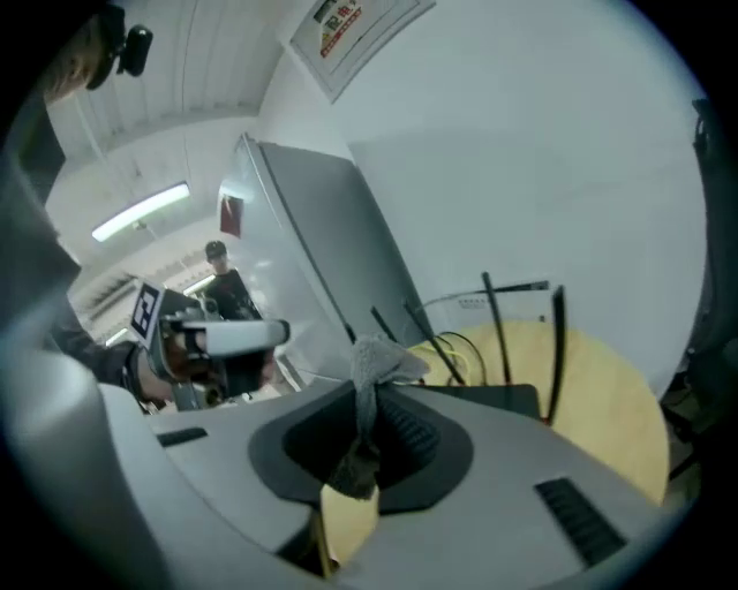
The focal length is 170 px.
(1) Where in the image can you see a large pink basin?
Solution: I don't see the large pink basin anywhere in the frame.
